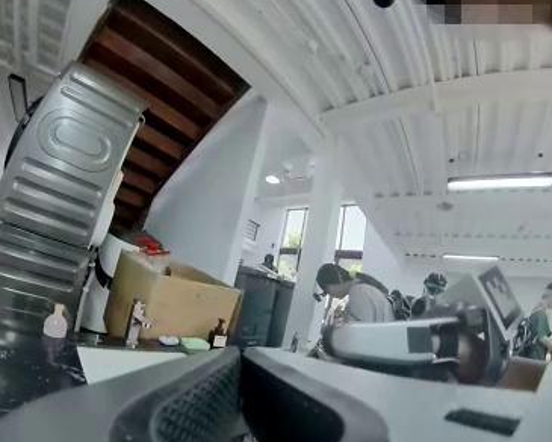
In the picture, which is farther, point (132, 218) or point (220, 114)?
point (132, 218)

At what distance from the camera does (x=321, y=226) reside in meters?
2.131

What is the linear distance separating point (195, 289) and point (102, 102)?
1037 mm

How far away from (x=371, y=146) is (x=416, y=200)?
4.652 ft

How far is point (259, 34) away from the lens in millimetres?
1399

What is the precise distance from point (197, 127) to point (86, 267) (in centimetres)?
165.1

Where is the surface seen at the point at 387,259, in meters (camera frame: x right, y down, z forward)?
(2.547, 0.834, 4.966)

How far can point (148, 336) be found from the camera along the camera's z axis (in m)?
0.780

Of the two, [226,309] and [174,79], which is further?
[174,79]

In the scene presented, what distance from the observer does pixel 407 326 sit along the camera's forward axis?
16.5cm

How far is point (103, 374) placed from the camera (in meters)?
0.414

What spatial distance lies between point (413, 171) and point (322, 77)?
1739 millimetres

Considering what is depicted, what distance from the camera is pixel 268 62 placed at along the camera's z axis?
1480 mm

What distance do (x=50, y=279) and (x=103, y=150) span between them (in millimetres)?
645

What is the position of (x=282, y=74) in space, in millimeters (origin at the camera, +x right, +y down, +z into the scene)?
(70, -1102, 1596)

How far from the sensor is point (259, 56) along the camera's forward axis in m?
1.426

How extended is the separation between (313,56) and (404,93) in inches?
31.27

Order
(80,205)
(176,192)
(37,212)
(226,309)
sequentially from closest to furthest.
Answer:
(37,212)
(80,205)
(226,309)
(176,192)

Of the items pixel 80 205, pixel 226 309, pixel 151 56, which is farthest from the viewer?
pixel 151 56

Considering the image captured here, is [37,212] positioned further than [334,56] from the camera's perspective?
No

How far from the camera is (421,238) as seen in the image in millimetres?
4722

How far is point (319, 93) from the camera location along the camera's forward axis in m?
1.963

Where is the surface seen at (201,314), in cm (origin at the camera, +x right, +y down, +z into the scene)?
(-34.9, 44.7, 99.6)
